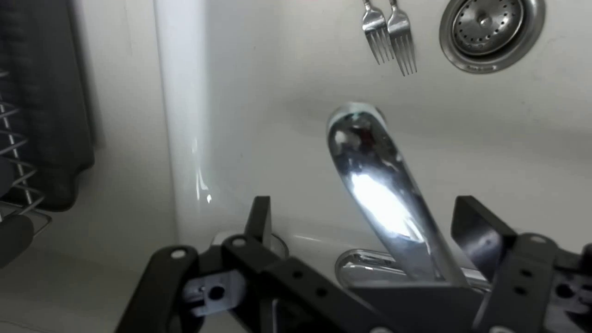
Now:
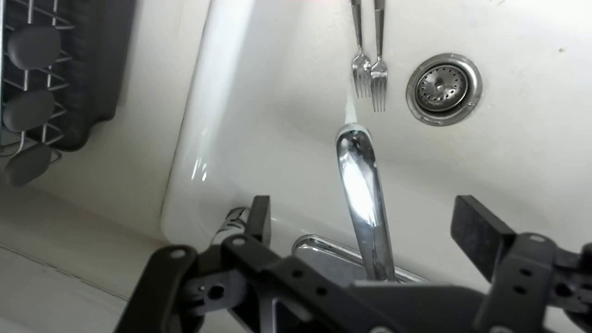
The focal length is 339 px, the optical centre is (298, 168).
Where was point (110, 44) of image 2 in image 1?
[63, 80]
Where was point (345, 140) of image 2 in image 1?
[340, 133]
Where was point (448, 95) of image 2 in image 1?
[498, 29]
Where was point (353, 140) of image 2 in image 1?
[355, 130]
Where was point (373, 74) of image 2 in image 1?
[390, 29]
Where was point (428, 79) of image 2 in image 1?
[466, 16]
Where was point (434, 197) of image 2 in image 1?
[508, 163]
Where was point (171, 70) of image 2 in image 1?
[138, 91]
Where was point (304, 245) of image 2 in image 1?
[349, 263]
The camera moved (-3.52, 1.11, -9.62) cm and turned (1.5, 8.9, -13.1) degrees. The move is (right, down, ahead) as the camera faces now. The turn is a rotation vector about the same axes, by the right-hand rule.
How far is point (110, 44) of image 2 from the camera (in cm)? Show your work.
In image 1: (63, 80)
Lens distortion: small
Without the rotation = (63, 80) rotated by (-1.5, -8.9, 13.1) degrees = (8, 16)
Shift in x = 8 - 110 = -102 px
Pixels from centre = 8 - 298 = -290 px
Depth = (focal length * move right - pixels from centre * move ahead) / shift = (339 * (-3.52) - (-290) * (-9.62)) / (-102) = (-1193.28 - 2789.8) / (-102) = -3983.08 / (-102) = 39.0 cm
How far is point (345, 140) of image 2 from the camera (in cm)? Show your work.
In image 1: (340, 133)
Lens distortion: small
Without the rotation = (340, 133) rotated by (-1.5, -8.9, 13.1) degrees = (293, 146)
Shift in x = 293 - 345 = -52 px
Pixels from centre = 293 - 298 = -5 px
Depth = (focal length * move right - pixels from centre * move ahead) / shift = (339 * (-3.52) - (-5) * (-9.62)) / (-52) = (-1193.28 - 48.1) / (-52) = -1241.38 / (-52) = 23.9 cm
